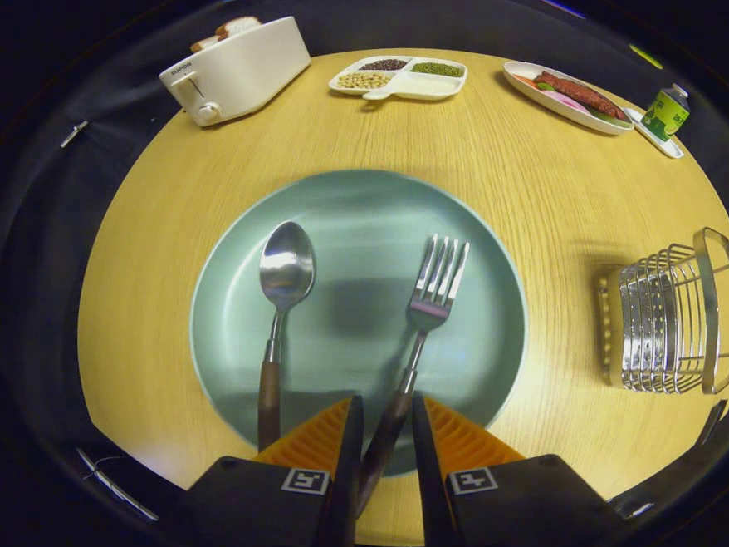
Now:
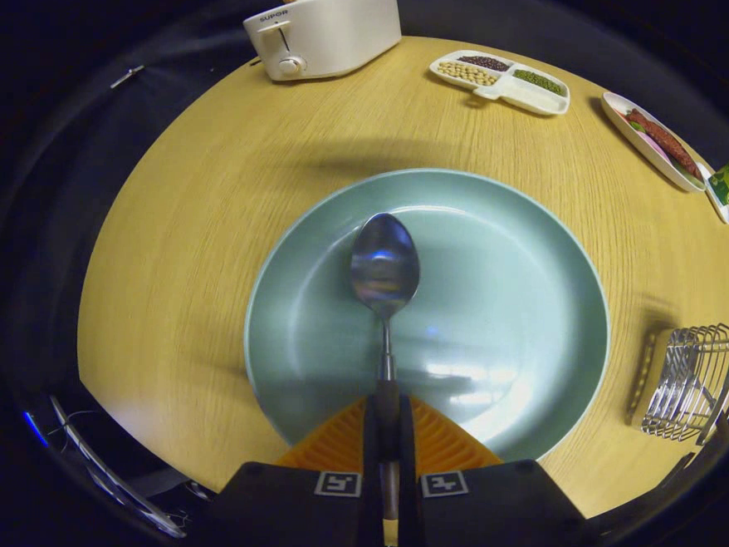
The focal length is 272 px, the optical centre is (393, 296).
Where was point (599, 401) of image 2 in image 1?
[555, 364]
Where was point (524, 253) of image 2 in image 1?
[422, 229]
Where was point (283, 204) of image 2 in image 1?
[216, 235]
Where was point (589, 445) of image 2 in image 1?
[562, 412]
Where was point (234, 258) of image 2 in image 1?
[185, 288]
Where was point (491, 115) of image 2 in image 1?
[387, 114]
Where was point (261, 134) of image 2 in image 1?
[195, 178]
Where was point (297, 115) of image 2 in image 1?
[221, 155]
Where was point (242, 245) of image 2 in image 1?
[189, 276]
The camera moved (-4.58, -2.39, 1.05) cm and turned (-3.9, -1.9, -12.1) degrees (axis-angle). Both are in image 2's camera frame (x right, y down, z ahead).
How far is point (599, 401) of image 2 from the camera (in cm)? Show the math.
Match in image 1: (555, 364)
Lens distortion: too large to triangulate
Depth ≈ 13.4 cm
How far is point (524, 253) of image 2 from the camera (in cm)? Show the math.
Match in image 1: (422, 229)
Lens distortion: too large to triangulate
Depth ≈ 15.2 cm
